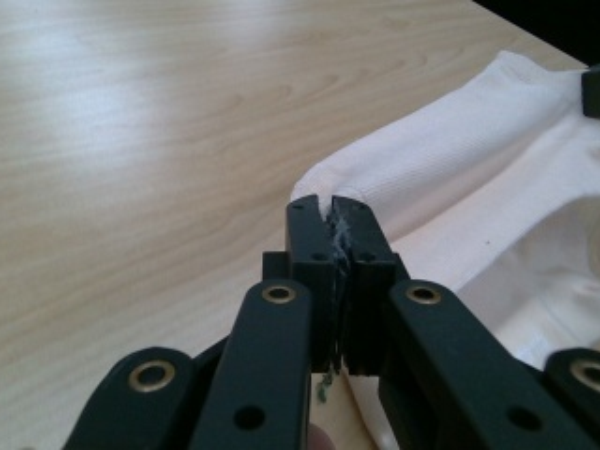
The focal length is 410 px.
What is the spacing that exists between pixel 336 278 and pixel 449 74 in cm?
35.8

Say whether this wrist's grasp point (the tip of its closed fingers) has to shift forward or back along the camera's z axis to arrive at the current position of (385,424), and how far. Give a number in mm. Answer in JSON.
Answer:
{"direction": "forward", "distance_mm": 36}

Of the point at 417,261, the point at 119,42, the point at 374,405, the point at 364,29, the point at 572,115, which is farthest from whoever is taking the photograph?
the point at 364,29

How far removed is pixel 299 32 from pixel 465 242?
297mm

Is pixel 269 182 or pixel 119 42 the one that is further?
pixel 119 42

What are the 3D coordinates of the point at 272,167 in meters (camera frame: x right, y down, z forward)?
(-0.016, -0.034, 0.241)

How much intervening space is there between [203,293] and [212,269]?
1.4 cm

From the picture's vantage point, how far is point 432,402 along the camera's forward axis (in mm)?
58

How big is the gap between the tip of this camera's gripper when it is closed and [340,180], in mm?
23

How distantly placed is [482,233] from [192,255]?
0.12 meters

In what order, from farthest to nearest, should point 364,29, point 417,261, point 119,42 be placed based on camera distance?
1. point 364,29
2. point 119,42
3. point 417,261

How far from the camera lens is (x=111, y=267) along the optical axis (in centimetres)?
17.5

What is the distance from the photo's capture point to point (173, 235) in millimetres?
194

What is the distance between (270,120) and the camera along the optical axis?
27.1 cm

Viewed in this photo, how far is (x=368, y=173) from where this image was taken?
0.411 feet

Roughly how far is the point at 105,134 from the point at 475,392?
232 millimetres

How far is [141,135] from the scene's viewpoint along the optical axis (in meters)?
0.23

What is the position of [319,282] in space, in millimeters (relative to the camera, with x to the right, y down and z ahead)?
(4, 11, 81)

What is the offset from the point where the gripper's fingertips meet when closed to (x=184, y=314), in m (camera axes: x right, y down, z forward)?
(-0.054, 0.030, 0.055)

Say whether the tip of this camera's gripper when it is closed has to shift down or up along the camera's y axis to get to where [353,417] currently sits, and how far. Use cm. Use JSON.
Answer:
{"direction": "down", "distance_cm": 6.7}

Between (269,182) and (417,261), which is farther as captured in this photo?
(269,182)

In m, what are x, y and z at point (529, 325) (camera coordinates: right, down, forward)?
(0.112, 0.049, 0.202)

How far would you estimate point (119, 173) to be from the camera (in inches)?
8.31

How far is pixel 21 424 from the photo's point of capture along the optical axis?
0.427ft

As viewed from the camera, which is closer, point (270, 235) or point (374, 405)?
point (374, 405)

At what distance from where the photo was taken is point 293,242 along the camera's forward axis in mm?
87

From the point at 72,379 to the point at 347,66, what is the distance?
0.998 ft
